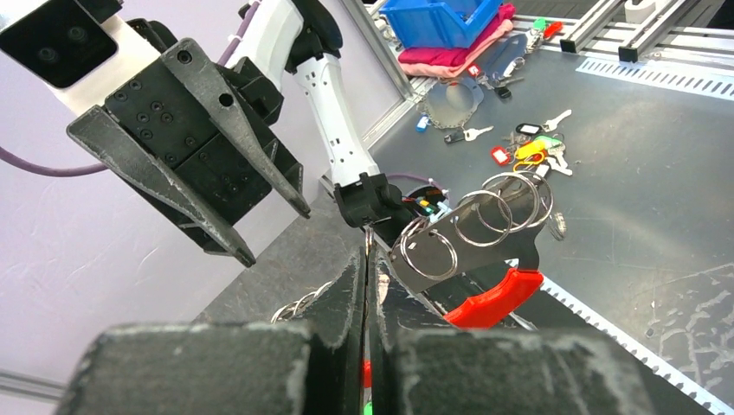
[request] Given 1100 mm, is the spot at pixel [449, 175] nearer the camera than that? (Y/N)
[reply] Y
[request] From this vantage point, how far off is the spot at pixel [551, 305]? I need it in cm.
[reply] 45.7
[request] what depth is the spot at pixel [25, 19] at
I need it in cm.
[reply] 17.5
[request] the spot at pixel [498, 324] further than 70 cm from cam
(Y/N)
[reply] N
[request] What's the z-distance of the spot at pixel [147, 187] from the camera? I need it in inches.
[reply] 7.6
